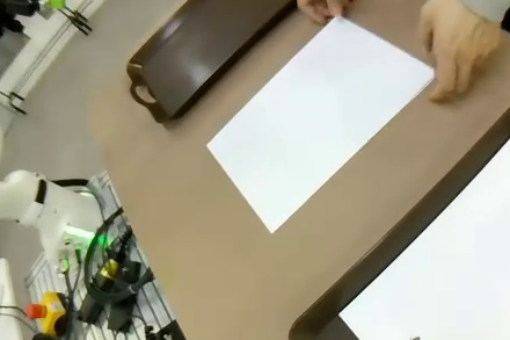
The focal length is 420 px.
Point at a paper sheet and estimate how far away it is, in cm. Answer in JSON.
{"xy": [341, 88], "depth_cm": 55.5}
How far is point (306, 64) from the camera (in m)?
0.602
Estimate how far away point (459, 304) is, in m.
0.387
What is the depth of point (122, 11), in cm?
304.1
